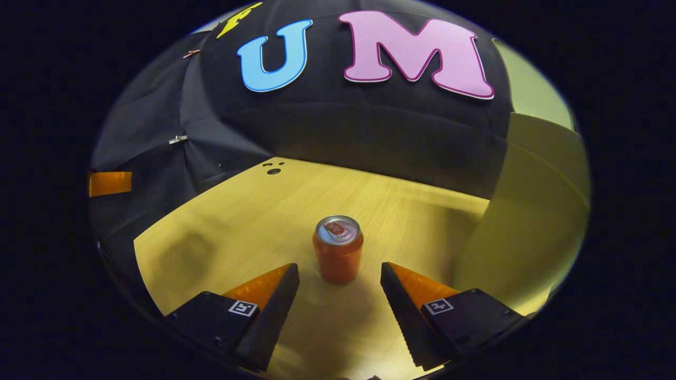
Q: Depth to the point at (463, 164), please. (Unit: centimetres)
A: Somewhere near 38.0 centimetres.
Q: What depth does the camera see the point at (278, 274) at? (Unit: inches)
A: About 4.7 inches from the camera.
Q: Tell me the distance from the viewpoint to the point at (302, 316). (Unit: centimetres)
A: 19.1 centimetres, roughly.
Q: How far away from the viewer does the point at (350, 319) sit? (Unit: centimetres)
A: The point at (350, 319) sits about 18.9 centimetres away.
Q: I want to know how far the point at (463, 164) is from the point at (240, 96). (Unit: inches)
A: It's about 31.2 inches.
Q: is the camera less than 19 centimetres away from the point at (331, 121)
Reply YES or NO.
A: NO
